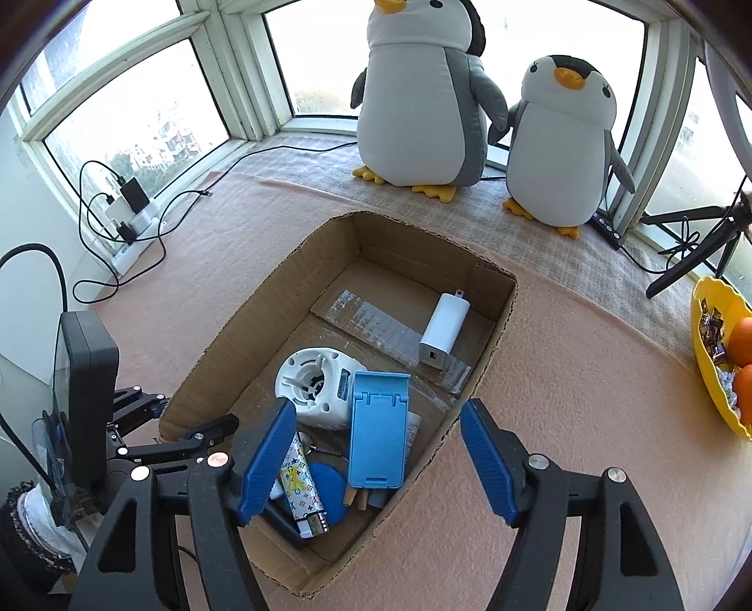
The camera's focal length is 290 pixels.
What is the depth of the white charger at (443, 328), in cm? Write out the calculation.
True span ≈ 2.3 cm
Endpoints: (428, 322), (458, 334)
Span in the image = √((458 − 428)² + (334 − 322)²) = 32 px
Distance from the camera = focal length × true span / span in the image = 290 × 2.3 / 32 = 20.8 cm
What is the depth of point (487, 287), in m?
0.217
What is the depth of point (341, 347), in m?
0.250
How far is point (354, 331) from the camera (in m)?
0.253
